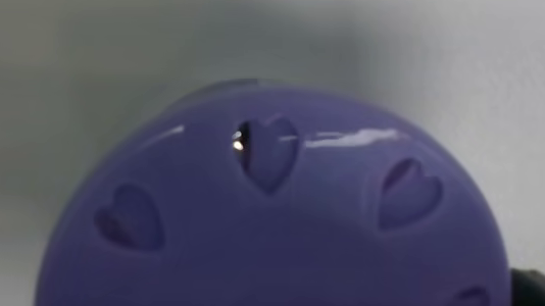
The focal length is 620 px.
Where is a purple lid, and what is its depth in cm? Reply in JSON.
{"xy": [276, 262], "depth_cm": 9.0}
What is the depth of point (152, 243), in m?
0.088
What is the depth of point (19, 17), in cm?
13.7
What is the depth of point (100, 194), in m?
0.086
